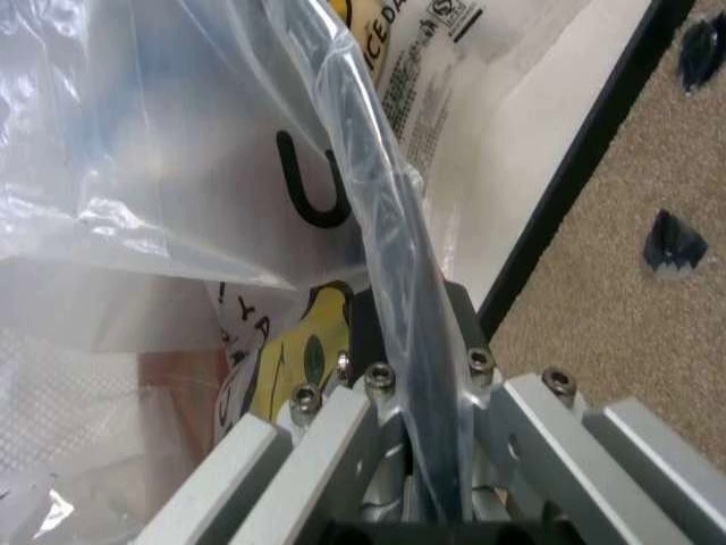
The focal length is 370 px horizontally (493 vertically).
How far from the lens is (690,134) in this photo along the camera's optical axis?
0.387 metres

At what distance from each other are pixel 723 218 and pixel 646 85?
0.488 feet

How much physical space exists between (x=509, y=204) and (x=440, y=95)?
171mm

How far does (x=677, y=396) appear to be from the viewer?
1.217ft

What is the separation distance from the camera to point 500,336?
59.6 centimetres

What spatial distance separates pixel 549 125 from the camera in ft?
1.463

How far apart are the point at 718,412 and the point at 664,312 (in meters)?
0.083

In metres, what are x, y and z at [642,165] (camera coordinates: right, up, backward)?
(0.333, 0.097, -0.427)

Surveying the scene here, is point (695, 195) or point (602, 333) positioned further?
point (602, 333)

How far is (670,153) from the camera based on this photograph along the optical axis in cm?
40.1

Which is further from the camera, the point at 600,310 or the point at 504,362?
the point at 504,362

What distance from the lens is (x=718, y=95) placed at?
1.211 ft

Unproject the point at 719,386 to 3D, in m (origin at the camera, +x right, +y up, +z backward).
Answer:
(0.339, -0.078, -0.342)

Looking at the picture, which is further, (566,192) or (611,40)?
(566,192)

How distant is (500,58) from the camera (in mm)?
358

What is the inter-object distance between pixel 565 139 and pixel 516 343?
23.4 cm

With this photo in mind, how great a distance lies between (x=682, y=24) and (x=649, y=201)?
5.79 inches

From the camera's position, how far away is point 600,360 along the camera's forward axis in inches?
17.67

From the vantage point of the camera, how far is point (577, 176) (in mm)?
482

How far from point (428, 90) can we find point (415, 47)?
0.137 feet

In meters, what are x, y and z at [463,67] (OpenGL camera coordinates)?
(0.106, 0.158, -0.371)

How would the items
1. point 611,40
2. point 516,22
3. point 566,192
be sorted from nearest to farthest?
point 516,22, point 611,40, point 566,192

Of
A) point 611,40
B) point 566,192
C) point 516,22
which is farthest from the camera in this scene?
point 566,192
